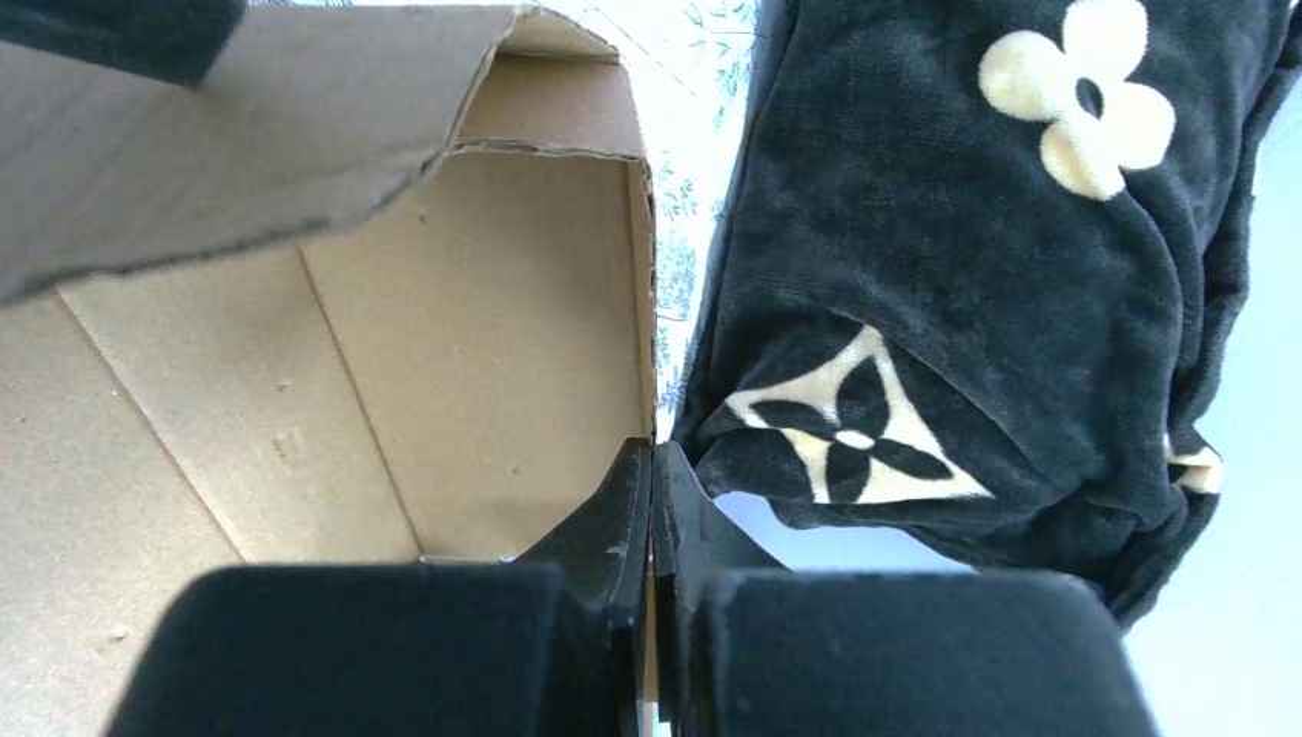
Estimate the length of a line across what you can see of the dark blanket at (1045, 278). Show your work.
Physical span ≈ 31.5 cm
Edges: (729, 209), (1233, 319)
Span in pixels = √((1233 - 729)² + (319 - 209)²) = 516 px
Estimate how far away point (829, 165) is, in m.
0.398
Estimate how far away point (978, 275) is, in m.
0.370
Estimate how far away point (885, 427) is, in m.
0.393
